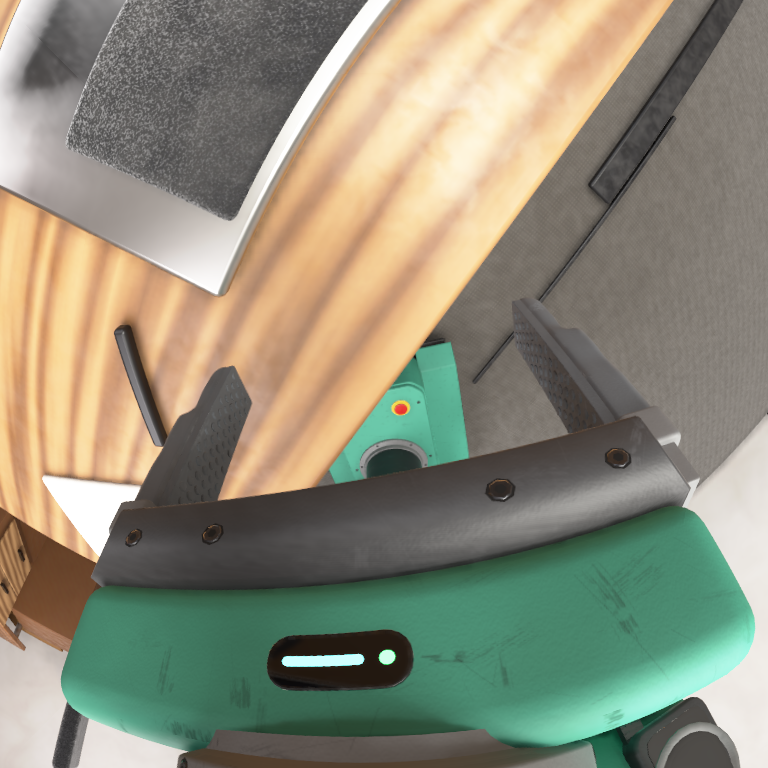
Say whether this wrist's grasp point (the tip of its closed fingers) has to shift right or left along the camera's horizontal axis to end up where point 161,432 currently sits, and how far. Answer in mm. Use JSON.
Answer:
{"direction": "left", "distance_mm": 228}

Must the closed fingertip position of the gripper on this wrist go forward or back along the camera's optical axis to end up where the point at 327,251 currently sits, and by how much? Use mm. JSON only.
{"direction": "forward", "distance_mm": 138}

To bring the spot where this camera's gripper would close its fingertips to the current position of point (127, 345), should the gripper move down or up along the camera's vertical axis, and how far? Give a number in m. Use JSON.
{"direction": "up", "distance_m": 0.023}

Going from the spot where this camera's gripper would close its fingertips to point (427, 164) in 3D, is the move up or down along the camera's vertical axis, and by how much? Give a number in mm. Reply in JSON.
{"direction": "up", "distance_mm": 147}

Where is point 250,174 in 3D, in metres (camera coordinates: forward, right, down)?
(0.227, -0.089, -0.139)

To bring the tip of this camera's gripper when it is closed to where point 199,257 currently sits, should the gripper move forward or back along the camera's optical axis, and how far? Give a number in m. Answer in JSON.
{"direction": "forward", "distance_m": 0.107}

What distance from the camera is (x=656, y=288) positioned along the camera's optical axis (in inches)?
42.90

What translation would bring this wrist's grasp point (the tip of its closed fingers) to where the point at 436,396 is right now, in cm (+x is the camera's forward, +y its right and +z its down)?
(98.2, 15.5, 4.8)

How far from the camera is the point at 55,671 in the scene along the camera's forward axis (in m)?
1.78

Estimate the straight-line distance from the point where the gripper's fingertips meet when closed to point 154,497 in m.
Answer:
0.09

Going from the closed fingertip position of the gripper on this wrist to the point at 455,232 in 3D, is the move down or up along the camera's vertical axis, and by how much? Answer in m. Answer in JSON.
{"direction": "up", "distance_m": 0.104}

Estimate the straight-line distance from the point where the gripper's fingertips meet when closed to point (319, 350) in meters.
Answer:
0.19

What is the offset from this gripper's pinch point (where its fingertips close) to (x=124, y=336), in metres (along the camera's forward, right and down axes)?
(0.150, -0.229, -0.031)

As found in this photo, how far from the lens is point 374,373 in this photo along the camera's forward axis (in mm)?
351

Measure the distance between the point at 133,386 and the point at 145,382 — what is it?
0.01 meters

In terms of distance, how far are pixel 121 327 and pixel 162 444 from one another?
0.14 metres

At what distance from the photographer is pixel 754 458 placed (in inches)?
57.05

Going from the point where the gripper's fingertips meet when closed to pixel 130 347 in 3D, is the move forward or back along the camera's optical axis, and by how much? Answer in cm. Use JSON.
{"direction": "forward", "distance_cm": 15.8}

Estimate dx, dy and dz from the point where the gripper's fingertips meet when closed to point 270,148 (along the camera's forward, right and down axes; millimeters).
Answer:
(69, -70, -143)

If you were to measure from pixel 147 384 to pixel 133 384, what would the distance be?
15 millimetres
